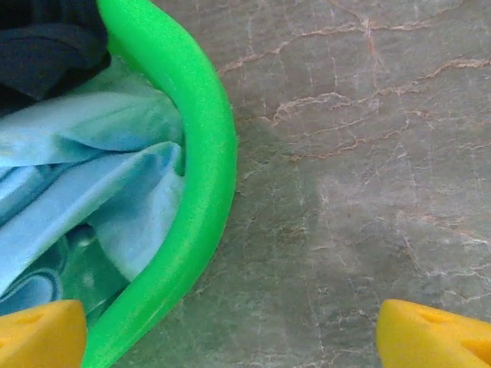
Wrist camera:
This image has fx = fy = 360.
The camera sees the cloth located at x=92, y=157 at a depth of 15 cm.
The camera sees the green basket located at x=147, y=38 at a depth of 13 cm.
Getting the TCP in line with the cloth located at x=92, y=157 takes 6 cm left and 2 cm up.
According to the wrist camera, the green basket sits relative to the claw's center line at 6 cm up.
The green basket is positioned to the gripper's left.
